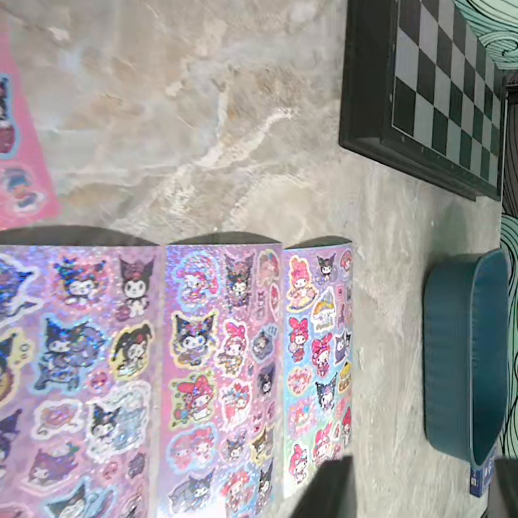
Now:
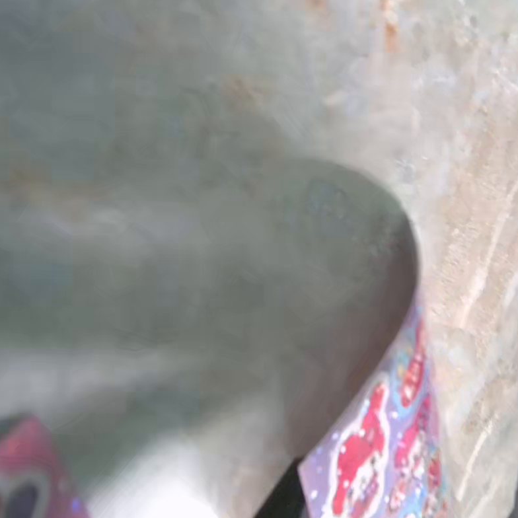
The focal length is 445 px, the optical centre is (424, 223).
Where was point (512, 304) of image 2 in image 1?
[302, 27]
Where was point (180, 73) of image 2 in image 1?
out of view
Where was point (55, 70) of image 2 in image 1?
out of view
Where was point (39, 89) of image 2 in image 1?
out of view
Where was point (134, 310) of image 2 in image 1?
out of view
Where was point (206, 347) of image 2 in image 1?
out of view
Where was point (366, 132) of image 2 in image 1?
out of view
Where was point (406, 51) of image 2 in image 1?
out of view
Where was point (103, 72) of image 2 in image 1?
out of view
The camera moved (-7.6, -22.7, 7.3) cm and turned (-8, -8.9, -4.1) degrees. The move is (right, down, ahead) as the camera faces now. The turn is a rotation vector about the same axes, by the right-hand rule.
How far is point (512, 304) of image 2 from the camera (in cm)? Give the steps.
In image 1: (302, 27)
Lens distortion: small, but non-square pixels can throw off triangulation
Depth by eye ~ 24.4 cm
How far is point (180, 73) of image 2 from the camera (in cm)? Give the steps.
In image 1: out of view, so can't triangulate
Depth by eye ~ 8.5 cm
